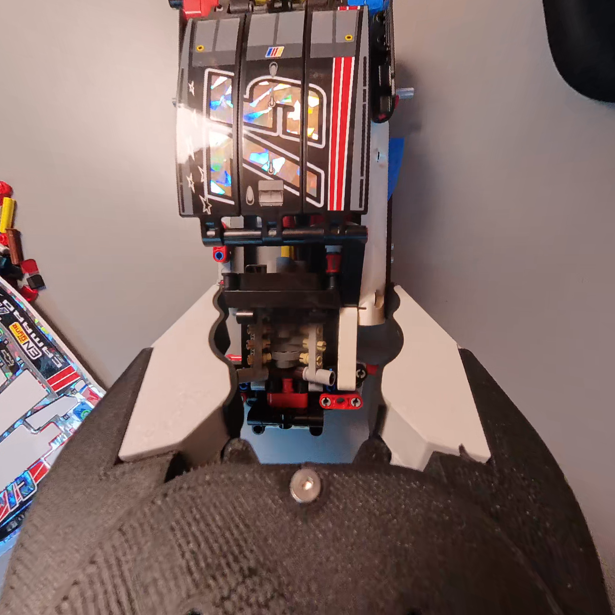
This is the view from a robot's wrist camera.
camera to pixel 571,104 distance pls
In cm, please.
15.2 cm.
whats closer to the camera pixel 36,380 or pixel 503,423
Pixel 503,423.
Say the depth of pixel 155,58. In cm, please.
16.5 cm.
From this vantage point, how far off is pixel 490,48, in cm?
15.4 cm.
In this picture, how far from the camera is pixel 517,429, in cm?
6.4 cm.
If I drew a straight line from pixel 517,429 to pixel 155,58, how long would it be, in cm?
26.0 cm.
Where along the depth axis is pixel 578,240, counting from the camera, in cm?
15.6 cm.
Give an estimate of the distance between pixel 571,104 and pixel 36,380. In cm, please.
37.7 cm.
